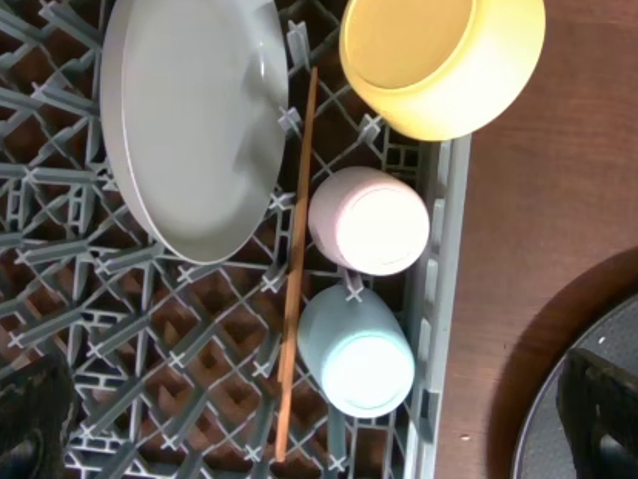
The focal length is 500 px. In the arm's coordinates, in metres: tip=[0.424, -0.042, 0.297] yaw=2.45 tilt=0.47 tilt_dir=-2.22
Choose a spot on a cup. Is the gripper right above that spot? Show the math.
Cup: at (355, 348)
Going straight down, the gripper lands at: (327, 259)
Offset right in the image ≈ 0.017 m
Offset up in the image ≈ -0.050 m
Image right, in the arm's axes = (cos(yaw), sin(yaw)) = (cos(2.45), sin(2.45)) = (-0.770, 0.638)
Image up, in the arm's axes = (-sin(yaw), cos(yaw)) = (-0.638, -0.770)
Move = offset right × image right + offset up × image up = 0.017 × (-0.770, 0.638) + (-0.050) × (-0.638, -0.770) = (0.019, 0.049) m
Target = tip + move = (0.424, -0.042) + (0.019, 0.049) = (0.443, 0.007) m
Length of the move = √(0.019² + 0.049²) = 0.053 m
Lined up (within 0.02 m)? 0.053 ≥ 0.02, so no
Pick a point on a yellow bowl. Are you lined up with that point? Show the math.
Yellow bowl: at (444, 17)
Going straight down, the gripper lands at: (327, 259)
Offset right in the image ≈ 0.060 m
Offset up in the image ≈ 0.131 m
Image right, in the arm's axes = (cos(yaw), sin(yaw)) = (cos(2.45), sin(2.45)) = (-0.770, 0.638)
Image up, in the arm's axes = (-sin(yaw), cos(yaw)) = (-0.638, -0.770)
Move = offset right × image right + offset up × image up = 0.060 × (-0.770, 0.638) + 0.131 × (-0.638, -0.770) = (-0.130, -0.063) m
Target = tip + move = (0.424, -0.042) + (-0.130, -0.063) = (0.294, -0.105) m
Length of the move = √((-0.130)² + (-0.063)²) = 0.144 m
Lined up (within 0.02 m)? 0.144 ≥ 0.02, so no
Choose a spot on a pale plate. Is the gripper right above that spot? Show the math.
Pale plate: at (193, 70)
Going straight down, the gripper lands at: (327, 259)
Offset right in the image ≈ -0.078 m
Offset up in the image ≈ 0.113 m
Image right, in the arm's axes = (cos(yaw), sin(yaw)) = (cos(2.45), sin(2.45)) = (-0.770, 0.638)
Image up, in the arm's axes = (-sin(yaw), cos(yaw)) = (-0.638, -0.770)
Move = offset right × image right + offset up × image up = -0.078 × (-0.770, 0.638) + 0.113 × (-0.638, -0.770) = (-0.012, -0.137) m
Target = tip + move = (0.424, -0.042) + (-0.012, -0.137) = (0.412, -0.179) m
Length of the move = √((-0.012)² + (-0.137)²) = 0.138 m
Lined up (within 0.02 m)? 0.138 ≥ 0.02, so no
